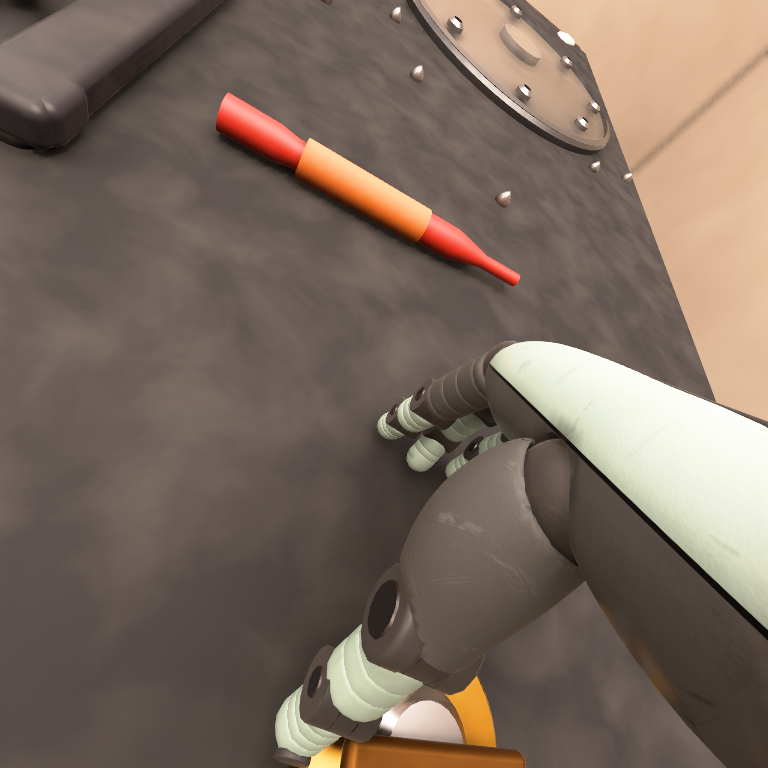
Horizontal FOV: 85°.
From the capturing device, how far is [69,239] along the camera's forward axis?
0.593 ft

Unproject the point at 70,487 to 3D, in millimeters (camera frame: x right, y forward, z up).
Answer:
(-106, 141, -35)

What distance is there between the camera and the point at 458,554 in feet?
0.249

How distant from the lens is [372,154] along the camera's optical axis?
328 millimetres

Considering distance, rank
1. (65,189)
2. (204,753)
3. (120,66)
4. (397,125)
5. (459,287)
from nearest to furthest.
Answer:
(204,753), (65,189), (120,66), (459,287), (397,125)

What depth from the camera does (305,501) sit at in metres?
0.177

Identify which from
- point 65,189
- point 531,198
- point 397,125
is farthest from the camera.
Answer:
point 531,198

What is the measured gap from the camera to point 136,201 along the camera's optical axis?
0.674ft

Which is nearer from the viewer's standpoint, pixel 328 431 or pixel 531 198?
pixel 328 431

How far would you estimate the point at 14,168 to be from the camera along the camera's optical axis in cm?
18.3

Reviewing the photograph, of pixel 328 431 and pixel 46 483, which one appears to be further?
pixel 328 431

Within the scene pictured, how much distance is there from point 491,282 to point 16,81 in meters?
0.286

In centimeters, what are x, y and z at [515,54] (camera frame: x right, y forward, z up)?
(18.9, 59.9, 47.4)

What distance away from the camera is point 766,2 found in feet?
4.377

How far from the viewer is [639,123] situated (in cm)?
165.5

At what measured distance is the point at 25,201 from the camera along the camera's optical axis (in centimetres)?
17.9

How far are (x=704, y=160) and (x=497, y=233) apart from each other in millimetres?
1677

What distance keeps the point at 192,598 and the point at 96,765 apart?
0.045 m

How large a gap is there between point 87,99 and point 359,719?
0.276 metres

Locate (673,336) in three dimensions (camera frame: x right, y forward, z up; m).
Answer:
(0.312, 0.449, 0.051)

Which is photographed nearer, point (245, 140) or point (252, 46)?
point (245, 140)

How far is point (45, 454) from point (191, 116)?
215 millimetres

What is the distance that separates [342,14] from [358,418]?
447 millimetres
